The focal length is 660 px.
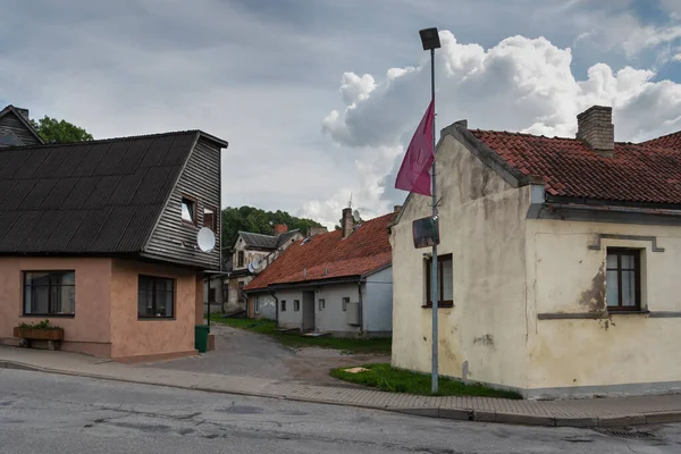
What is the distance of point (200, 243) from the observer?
69.1 feet

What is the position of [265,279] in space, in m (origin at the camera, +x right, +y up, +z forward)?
(-5.02, -3.51, 44.09)

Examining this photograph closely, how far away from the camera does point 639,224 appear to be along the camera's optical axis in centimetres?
1341

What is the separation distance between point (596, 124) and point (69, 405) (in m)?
12.7

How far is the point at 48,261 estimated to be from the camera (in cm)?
1822

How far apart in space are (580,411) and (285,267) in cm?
3286

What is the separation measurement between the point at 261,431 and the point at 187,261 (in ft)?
39.7

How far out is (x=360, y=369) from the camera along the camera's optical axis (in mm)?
16984

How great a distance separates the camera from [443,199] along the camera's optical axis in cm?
1577

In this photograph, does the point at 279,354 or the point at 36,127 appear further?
the point at 36,127

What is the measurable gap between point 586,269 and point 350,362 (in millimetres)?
8959

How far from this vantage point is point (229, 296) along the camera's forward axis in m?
55.8

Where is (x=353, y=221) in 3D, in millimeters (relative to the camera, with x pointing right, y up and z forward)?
(792, 310, 40188)

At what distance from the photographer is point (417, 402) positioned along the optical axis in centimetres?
1210

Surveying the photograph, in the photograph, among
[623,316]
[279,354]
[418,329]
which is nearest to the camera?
[623,316]

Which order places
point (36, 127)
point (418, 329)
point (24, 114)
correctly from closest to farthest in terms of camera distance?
point (418, 329) → point (24, 114) → point (36, 127)

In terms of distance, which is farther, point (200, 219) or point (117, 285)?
point (200, 219)

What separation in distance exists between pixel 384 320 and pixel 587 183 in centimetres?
1569

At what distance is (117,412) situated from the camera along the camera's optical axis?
10.2m

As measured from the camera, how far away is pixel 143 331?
1888cm

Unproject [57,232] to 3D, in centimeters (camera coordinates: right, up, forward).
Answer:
(-794, -14, 1858)

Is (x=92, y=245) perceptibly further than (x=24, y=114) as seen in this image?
No

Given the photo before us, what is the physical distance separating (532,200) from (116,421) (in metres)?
8.14
